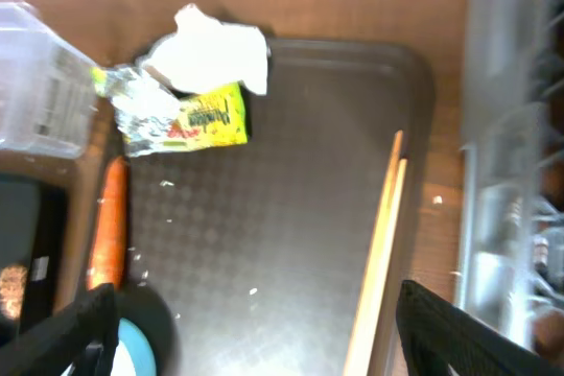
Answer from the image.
**Question:** Moving forward 40 cm along where it's aimed, does the hand stay short of the carrot at 108,256? Return a boolean.
**Answer:** False

**Question:** how far is the carrot at 108,256 off the gripper centerline, left or right?
**Answer:** 14.6 cm to the left

